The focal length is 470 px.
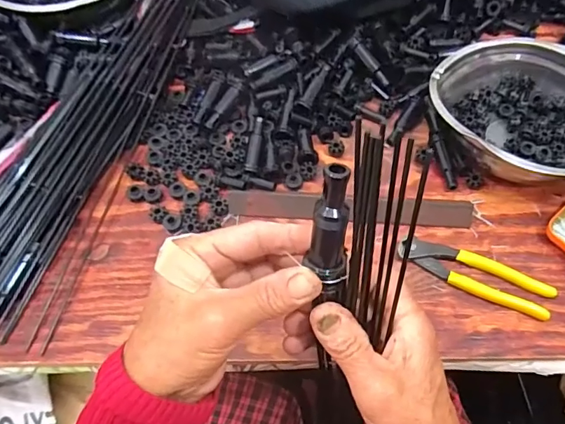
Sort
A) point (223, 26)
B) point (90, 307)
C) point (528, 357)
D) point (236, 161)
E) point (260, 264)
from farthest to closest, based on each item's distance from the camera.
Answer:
point (223, 26) > point (236, 161) > point (90, 307) > point (528, 357) > point (260, 264)

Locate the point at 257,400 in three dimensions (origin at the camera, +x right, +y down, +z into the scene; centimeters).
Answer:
(-3.1, 24.9, 59.7)

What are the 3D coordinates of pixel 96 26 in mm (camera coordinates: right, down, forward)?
(-226, -226, 687)

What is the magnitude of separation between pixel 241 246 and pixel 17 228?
1.138 ft

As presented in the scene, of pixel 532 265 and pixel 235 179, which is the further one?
pixel 235 179

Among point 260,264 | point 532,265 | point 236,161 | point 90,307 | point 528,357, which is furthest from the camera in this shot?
point 236,161

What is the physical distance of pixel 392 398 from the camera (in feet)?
0.778

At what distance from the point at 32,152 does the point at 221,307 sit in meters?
0.420

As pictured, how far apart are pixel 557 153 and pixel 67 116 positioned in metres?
0.562

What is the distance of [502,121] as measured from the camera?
567 mm

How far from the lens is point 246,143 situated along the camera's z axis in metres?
0.579

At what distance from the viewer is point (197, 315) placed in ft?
0.808

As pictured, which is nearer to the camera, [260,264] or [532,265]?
[260,264]

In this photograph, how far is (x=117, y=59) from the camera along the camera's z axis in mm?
636

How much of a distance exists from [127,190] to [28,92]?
0.172 meters

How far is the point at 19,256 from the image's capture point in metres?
0.518

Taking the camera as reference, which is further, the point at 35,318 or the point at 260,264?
the point at 35,318

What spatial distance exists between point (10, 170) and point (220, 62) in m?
0.271

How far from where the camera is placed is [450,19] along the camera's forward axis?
0.652 meters

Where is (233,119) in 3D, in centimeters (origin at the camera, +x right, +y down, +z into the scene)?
(-5.2, -10.5, 60.4)

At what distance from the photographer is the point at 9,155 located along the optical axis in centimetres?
59.6

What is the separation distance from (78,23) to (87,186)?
0.249 metres

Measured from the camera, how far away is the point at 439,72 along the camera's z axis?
553 mm
